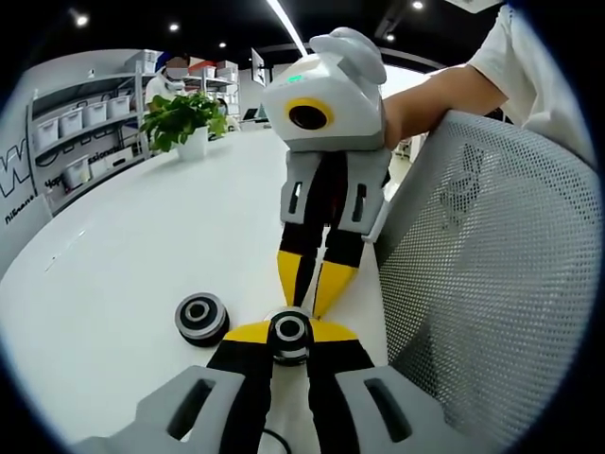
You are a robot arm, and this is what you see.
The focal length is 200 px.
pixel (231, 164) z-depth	56cm.
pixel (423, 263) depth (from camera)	16cm.
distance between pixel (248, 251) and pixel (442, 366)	22cm.
